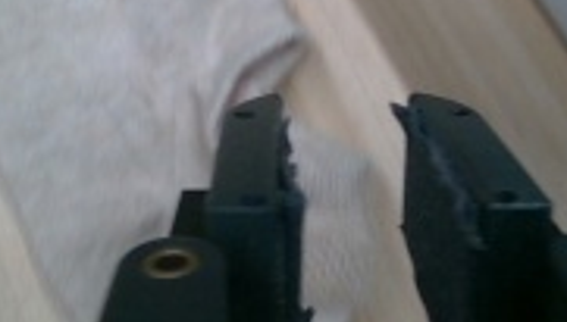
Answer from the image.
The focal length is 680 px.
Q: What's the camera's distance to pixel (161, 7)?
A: 18.7 cm
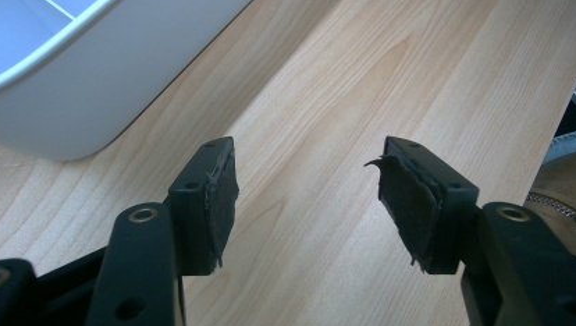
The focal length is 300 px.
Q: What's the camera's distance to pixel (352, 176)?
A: 18.1 cm
